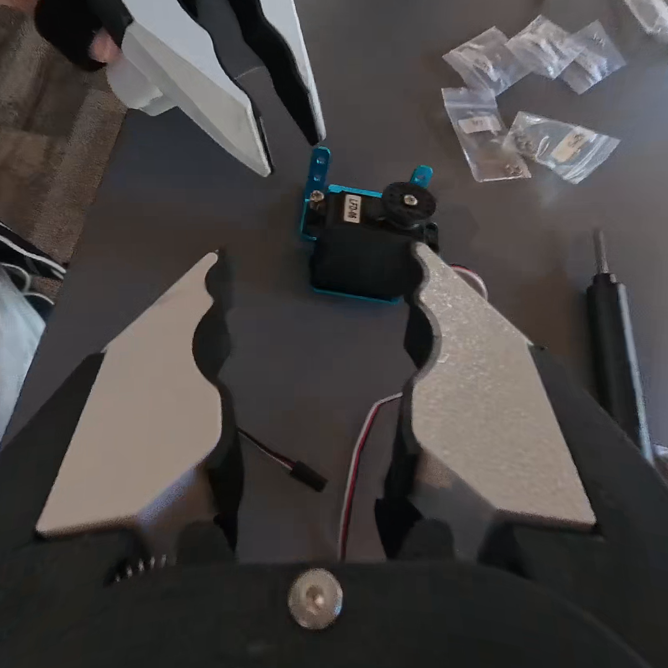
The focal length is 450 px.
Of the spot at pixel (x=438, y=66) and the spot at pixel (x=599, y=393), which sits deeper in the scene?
The spot at pixel (x=438, y=66) is the more distant one.
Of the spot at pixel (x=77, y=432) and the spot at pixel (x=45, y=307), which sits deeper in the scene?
The spot at pixel (x=45, y=307) is the more distant one.
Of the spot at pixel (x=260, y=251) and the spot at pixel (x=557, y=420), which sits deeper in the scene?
The spot at pixel (x=260, y=251) is the more distant one.
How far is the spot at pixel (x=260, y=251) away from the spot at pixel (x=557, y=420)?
My estimate is 155 mm.
